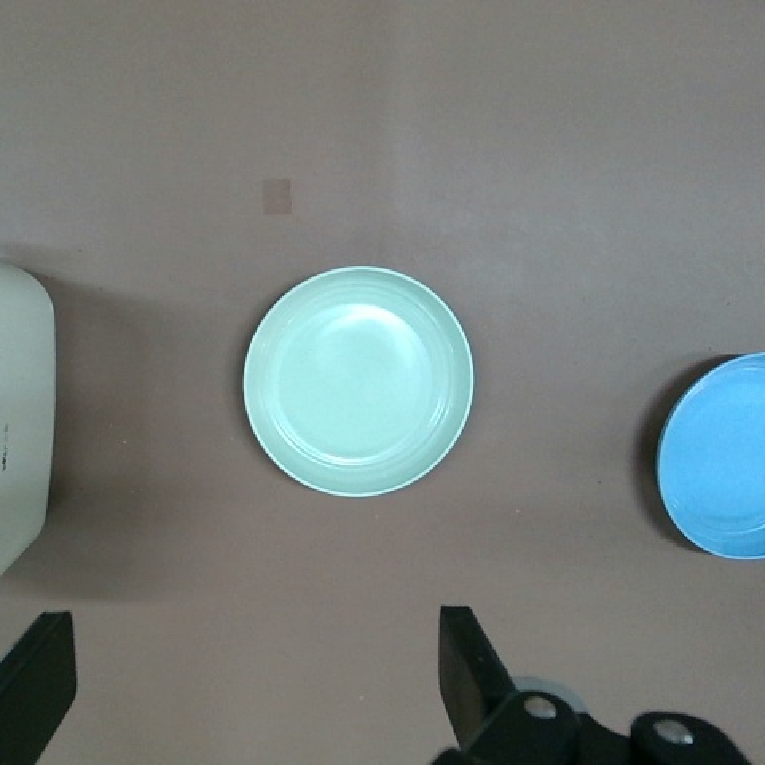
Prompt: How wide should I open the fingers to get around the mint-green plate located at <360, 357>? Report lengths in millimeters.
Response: The mint-green plate located at <360, 357>: about 200 millimeters.

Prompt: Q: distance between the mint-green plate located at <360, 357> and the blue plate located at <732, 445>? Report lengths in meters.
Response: It comes to 0.368 meters.

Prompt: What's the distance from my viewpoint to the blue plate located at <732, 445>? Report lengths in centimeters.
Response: 58.1 centimeters from the camera.

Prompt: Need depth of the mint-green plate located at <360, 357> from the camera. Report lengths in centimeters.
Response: Depth: 54.6 centimeters.

